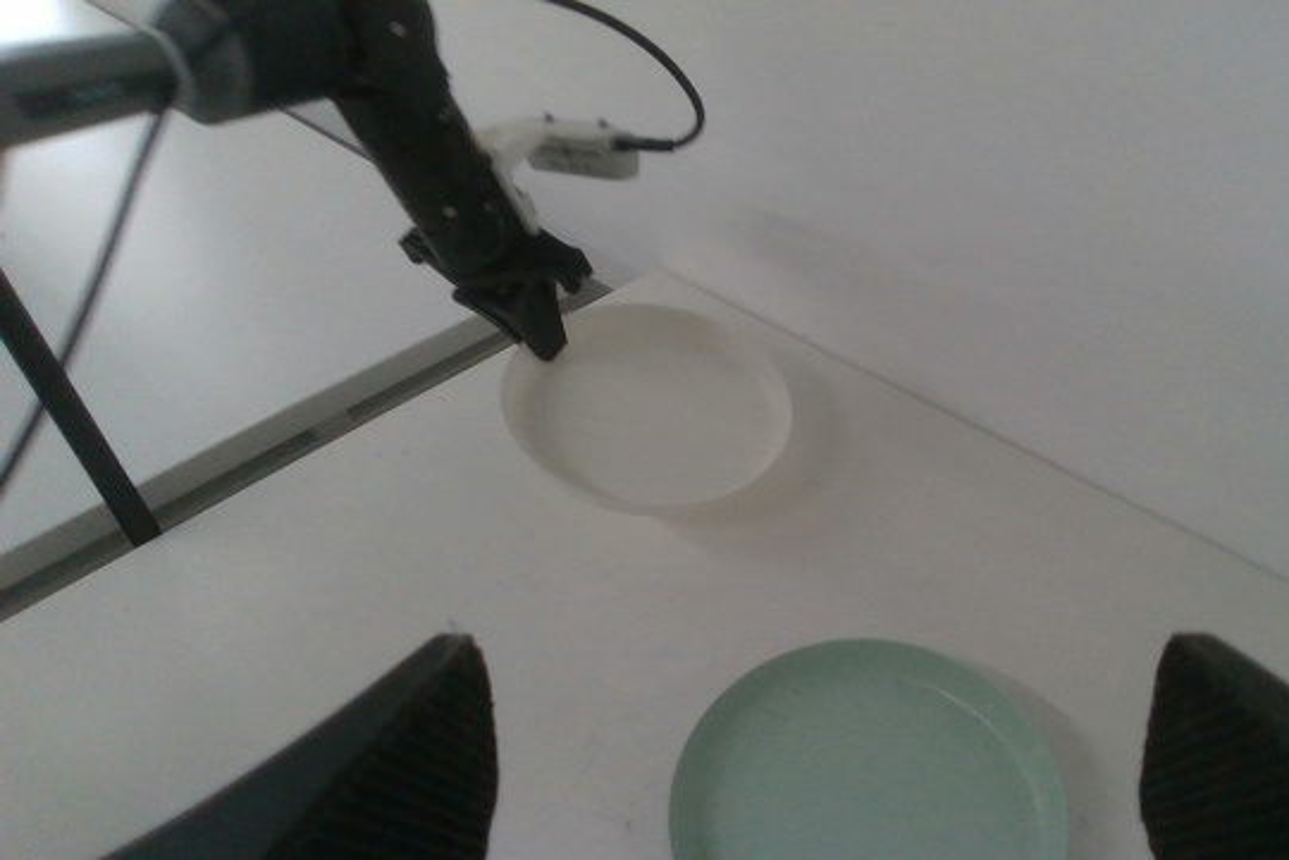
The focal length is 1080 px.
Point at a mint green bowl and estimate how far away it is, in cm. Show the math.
Location: (862, 753)
Edge pixels: (683, 750), (1049, 750)
Size in the image = 1049 - 683 = 366 px
True size ≈ 18.1 cm
Distance = focal length · true size / size in the image = 1080 · 18.1 / 366 = 53.4 cm
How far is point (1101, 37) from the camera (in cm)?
53.2
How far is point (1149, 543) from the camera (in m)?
0.649
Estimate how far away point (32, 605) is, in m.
0.643
